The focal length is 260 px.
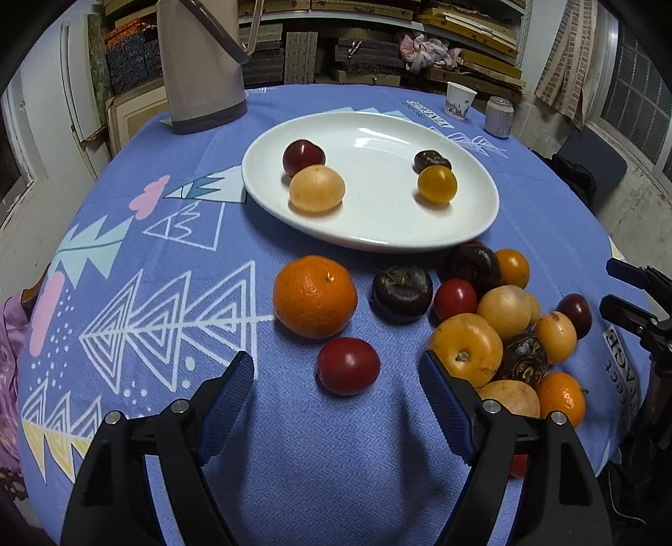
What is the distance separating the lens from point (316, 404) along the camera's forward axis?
0.432 ft

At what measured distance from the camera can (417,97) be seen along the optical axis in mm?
537

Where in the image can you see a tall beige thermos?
(202, 67)

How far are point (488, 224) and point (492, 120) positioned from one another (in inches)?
17.78

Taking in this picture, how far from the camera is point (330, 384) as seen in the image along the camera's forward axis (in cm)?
12.3

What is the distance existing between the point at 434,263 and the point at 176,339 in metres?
0.20

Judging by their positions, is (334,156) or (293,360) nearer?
(293,360)

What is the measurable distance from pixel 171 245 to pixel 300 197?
0.12 meters

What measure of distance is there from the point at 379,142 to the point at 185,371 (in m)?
0.33

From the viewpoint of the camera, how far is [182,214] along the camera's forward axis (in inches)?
8.53

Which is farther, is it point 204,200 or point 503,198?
point 503,198

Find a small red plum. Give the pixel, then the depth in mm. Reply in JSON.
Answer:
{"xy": [349, 366], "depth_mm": 121}

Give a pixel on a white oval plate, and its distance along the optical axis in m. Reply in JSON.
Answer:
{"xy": [370, 246], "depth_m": 0.159}

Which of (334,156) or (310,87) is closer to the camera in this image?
(334,156)

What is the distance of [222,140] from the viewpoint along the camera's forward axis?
318 millimetres

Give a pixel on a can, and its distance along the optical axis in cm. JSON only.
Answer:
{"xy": [499, 118], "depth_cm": 39.1}

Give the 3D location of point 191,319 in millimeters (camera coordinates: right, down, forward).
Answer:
(-99, 23, 155)

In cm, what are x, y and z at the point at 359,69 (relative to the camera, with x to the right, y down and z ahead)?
(11.7, -114.8, 101.0)

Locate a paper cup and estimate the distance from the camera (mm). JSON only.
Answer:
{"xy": [460, 101], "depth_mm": 420}

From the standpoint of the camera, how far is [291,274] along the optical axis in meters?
0.13

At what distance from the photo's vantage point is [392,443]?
0.393ft

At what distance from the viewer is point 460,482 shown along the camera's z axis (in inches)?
4.06
